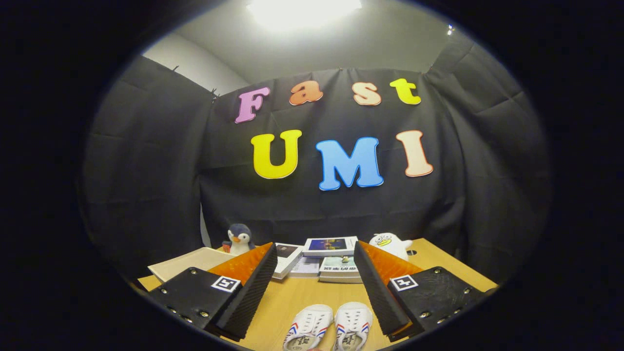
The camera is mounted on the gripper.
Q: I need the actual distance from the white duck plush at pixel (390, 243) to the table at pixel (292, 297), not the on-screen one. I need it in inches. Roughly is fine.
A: 15
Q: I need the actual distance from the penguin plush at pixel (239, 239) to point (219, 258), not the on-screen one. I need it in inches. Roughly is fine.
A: 7
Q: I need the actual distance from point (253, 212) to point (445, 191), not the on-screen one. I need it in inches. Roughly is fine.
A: 45
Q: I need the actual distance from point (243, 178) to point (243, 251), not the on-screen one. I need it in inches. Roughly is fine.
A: 22
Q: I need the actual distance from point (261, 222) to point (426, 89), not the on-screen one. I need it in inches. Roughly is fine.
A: 59
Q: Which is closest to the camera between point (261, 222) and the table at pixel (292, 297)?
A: table at pixel (292, 297)
